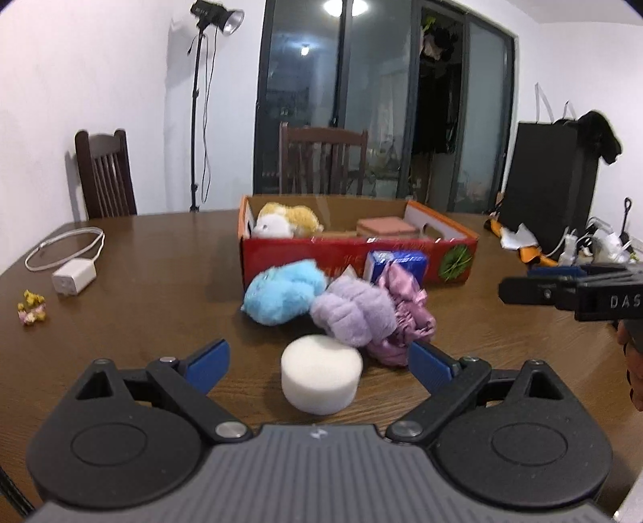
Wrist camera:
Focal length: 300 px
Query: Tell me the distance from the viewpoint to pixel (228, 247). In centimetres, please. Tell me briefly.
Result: The distance between the lens and pixel (228, 247) is 47.8 cm.
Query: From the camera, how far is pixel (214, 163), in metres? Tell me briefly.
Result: Pixel (214, 163) sits 1.792 m from the camera.
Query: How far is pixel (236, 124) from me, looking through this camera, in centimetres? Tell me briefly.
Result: The camera sees pixel (236, 124) at a depth of 172.6 cm.
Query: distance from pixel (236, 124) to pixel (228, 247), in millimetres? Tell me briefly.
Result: The 3D distance between pixel (236, 124) and pixel (228, 247) comes to 1584 mm.
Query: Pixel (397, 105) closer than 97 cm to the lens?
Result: no
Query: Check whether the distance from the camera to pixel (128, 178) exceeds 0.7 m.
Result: yes
